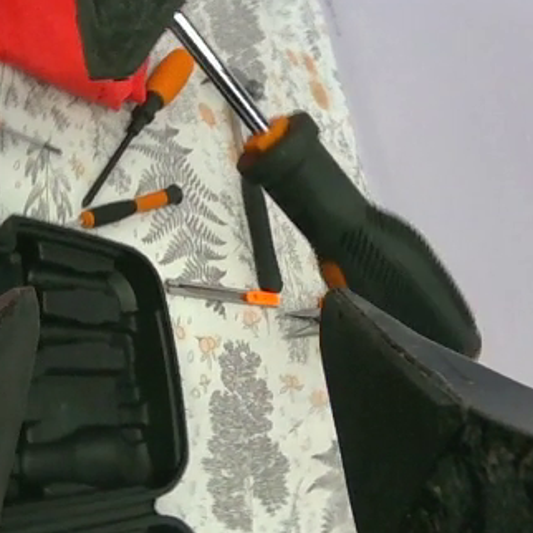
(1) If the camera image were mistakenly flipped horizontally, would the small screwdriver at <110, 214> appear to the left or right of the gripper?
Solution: right
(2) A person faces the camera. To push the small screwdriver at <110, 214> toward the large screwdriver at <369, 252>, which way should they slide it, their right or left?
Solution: left
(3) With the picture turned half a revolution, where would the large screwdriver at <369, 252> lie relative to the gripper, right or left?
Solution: left
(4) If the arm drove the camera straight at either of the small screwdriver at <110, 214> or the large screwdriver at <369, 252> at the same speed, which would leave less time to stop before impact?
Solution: the large screwdriver
